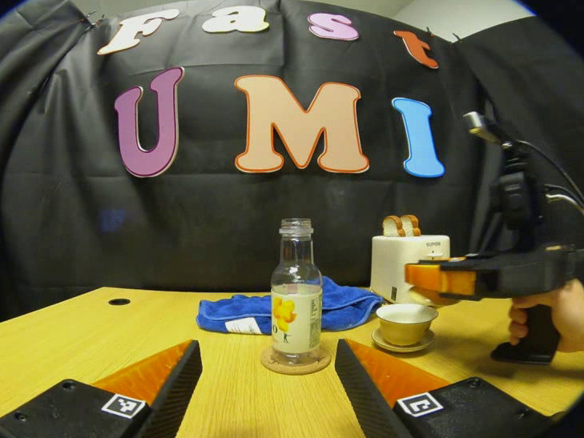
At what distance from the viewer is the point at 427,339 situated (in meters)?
0.277

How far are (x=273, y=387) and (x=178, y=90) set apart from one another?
29.93 inches

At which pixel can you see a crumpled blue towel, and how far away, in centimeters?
(263,313), 41.2 centimeters

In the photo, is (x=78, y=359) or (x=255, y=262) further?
(x=255, y=262)

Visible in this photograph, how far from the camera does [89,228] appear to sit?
0.553 meters

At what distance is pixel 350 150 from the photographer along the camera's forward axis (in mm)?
621

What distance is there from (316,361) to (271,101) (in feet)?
2.078

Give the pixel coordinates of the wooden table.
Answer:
(252, 437)

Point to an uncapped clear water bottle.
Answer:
(296,293)

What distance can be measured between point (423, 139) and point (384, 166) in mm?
171

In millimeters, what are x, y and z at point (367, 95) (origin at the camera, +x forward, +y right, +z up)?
(627, 220, 397)

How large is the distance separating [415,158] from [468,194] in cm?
21.7

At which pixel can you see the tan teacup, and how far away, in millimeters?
(406,323), 274 millimeters

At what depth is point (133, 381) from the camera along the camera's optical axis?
75 millimetres

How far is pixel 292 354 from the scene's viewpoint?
0.261m

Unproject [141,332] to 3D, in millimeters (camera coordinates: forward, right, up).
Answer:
(341, -255, -220)

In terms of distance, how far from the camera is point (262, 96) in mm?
587

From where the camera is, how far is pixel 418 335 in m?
0.272

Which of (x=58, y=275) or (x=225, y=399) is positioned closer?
(x=225, y=399)

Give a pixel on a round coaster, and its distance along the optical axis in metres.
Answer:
(296, 363), 0.261 metres

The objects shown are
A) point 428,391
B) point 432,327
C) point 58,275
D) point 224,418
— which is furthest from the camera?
point 58,275

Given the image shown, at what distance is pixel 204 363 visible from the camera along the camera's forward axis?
0.269 meters
